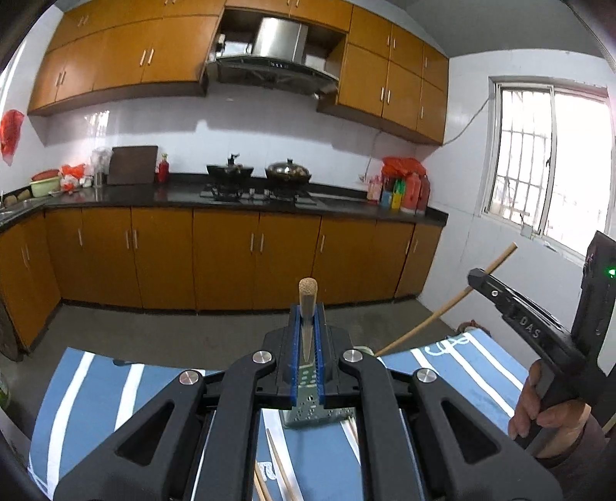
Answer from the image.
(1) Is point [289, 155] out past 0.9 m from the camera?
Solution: Yep
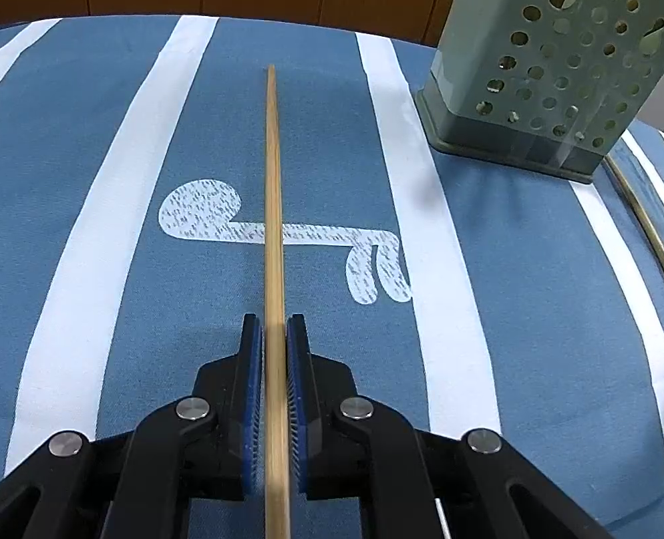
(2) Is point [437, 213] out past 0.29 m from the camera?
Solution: Nope
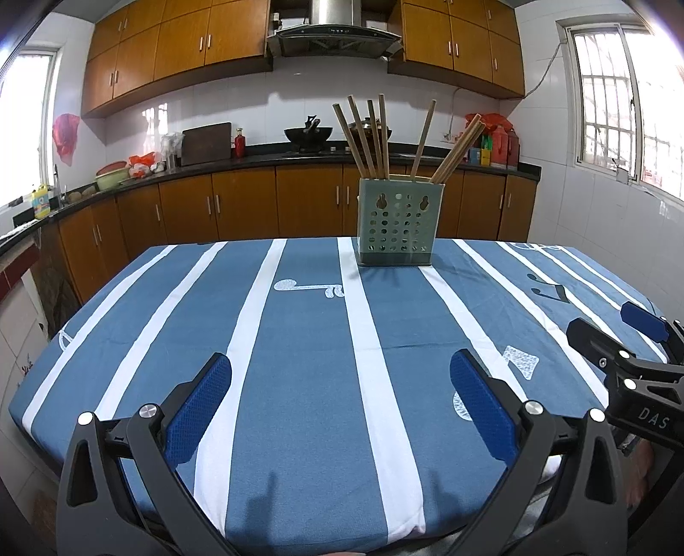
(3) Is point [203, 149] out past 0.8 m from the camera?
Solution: Yep
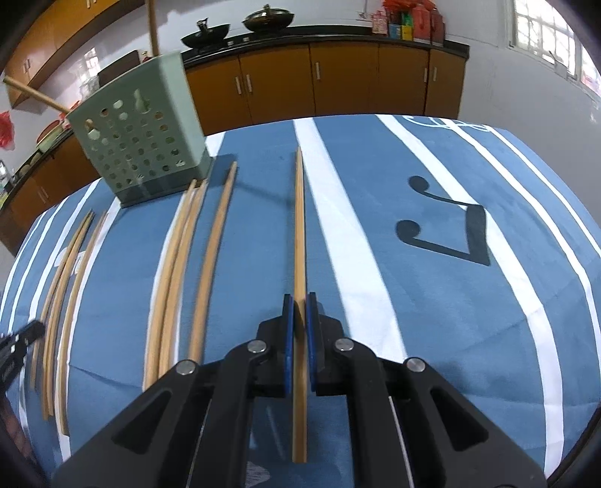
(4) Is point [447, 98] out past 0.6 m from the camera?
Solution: Yep
